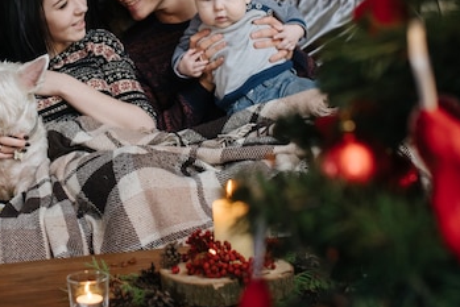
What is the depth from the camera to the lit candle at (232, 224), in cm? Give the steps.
Edges: (233, 180), (245, 258)
Actual span across the view ≈ 12.9 cm
Span in pixels = √((245 - 233)² + (258 - 180)²) = 79 px
Focal length ≈ 970 px
Depth = focal length · actual span / span in pixels = 970 · 12.9 / 79 = 158.4 cm
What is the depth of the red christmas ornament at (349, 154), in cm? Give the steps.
Edges: (322, 162), (375, 162)
Actual span across the view ≈ 3.9 cm
Span in pixels = 375 - 322 = 53 px
Depth = focal length · actual span / span in pixels = 970 · 3.9 / 53 = 71.4 cm
